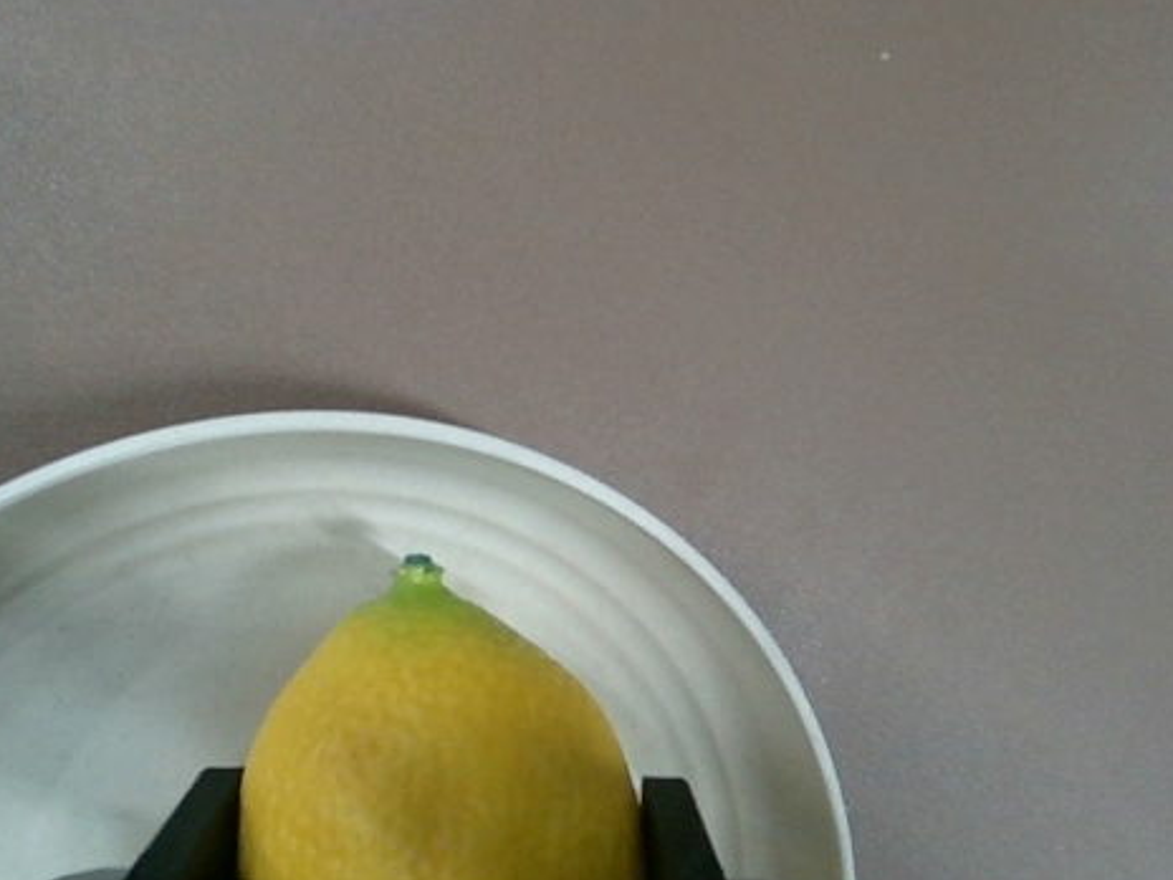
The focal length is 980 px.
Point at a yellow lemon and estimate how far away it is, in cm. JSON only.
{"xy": [438, 848], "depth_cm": 12.6}
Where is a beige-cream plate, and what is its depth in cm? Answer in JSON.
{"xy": [18, 615], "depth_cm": 15.4}
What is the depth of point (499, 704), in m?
0.14
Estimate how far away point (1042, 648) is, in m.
0.22
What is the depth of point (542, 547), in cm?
17.6
